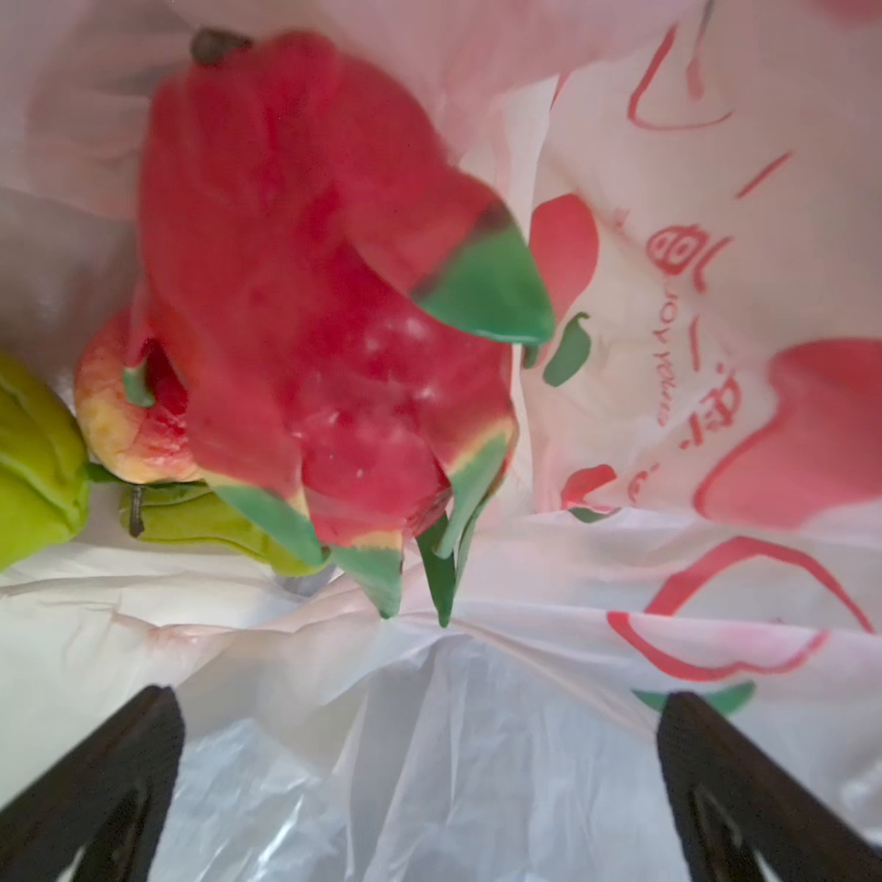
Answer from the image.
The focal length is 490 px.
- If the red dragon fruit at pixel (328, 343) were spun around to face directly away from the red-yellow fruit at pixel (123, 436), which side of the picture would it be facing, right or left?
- Right.
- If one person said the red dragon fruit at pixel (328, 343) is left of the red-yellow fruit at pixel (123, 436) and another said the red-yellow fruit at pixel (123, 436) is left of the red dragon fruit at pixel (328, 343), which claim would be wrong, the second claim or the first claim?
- The first claim.
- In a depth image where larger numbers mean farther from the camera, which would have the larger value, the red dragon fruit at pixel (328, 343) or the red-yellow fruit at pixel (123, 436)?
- The red-yellow fruit.
